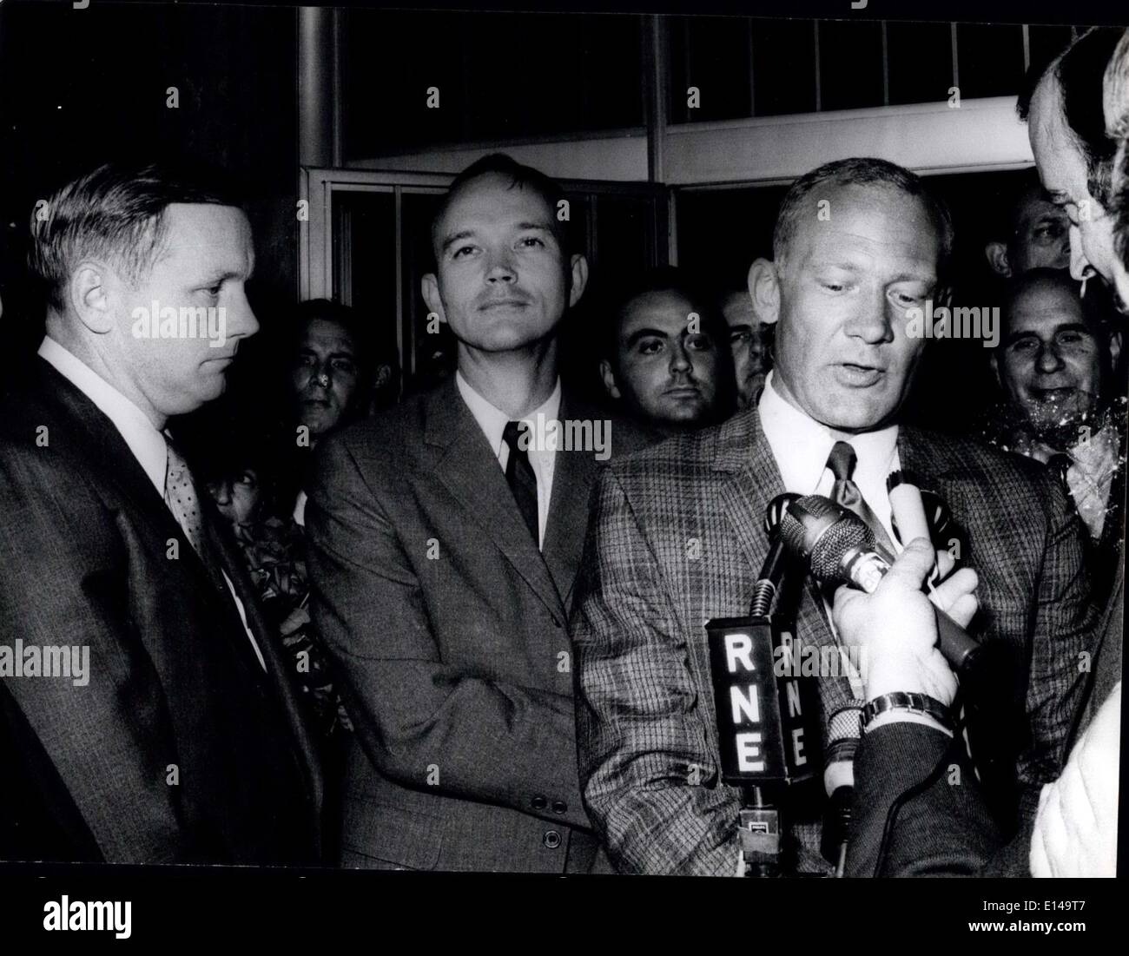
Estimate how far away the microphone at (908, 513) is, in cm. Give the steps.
Opposite edges: (896, 470), (912, 541)
Real size parallel to the image plane ~ 12.3 cm
Size in pixels = sqrt((912 - 896)**2 + (541 - 470)**2) = 73 px
Focal length ~ 1340 px
Distance = focal length * real size / size in pixels = 1340 * 12.3 / 73 = 225.8 cm
